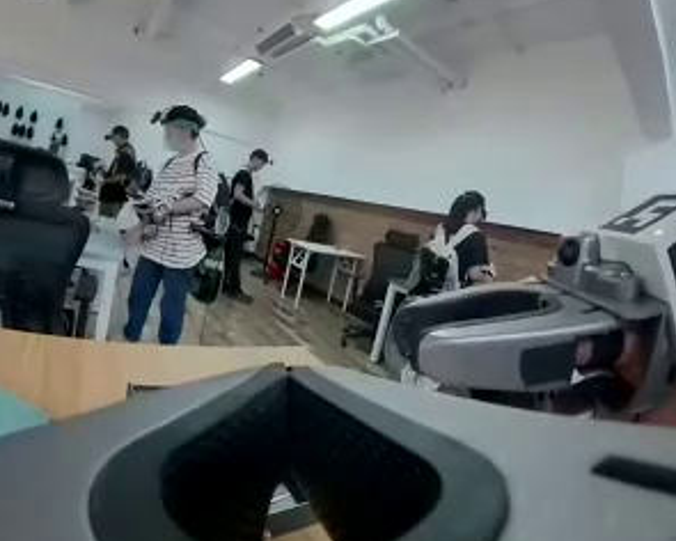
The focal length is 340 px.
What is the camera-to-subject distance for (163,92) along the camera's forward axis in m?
4.775

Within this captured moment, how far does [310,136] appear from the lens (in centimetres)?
510.4

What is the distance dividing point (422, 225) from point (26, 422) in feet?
12.117

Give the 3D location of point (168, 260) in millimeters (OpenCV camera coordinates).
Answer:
(-897, -33, 1708)

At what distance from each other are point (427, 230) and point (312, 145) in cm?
243.4

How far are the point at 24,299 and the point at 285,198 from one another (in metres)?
4.912

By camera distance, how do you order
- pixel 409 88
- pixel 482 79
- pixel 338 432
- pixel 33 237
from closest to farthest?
pixel 338 432 → pixel 33 237 → pixel 482 79 → pixel 409 88

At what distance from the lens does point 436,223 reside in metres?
3.602

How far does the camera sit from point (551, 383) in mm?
161

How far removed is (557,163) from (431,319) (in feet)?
10.580

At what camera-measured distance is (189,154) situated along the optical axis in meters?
1.687

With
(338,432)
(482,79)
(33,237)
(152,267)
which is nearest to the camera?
(338,432)

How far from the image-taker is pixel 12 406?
1.178 feet

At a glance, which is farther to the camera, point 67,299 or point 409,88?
point 409,88

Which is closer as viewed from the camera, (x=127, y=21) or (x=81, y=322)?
(x=81, y=322)

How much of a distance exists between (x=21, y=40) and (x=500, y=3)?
6.391 m

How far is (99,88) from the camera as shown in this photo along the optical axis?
4.204 m

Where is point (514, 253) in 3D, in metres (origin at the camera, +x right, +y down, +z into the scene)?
(1.567, -0.113, 3.009)

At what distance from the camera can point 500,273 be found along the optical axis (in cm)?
309.1

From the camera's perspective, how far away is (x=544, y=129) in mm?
2765

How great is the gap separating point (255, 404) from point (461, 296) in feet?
0.521

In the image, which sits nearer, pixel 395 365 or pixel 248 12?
pixel 395 365

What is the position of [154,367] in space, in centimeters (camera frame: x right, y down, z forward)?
(-38.2, 22.2, 67.9)
